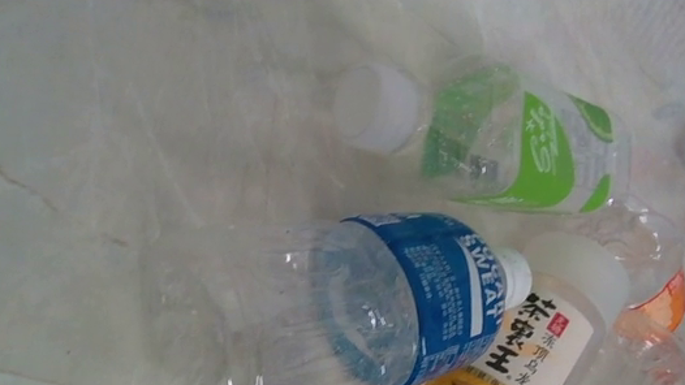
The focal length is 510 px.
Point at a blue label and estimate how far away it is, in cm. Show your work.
Pixel: (451, 268)
Edge pixels: (413, 213), (457, 367)
Span in pixels = √((457 - 413)² + (367 - 213)²) = 160 px
Actual span ≈ 5.9 cm
Depth = focal length · actual span / span in pixels = 510 · 5.9 / 160 = 18.8 cm
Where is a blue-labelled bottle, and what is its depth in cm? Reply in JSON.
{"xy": [275, 320], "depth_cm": 14.6}
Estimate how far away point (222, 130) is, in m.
0.191
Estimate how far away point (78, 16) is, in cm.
16.3
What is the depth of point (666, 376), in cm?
32.6
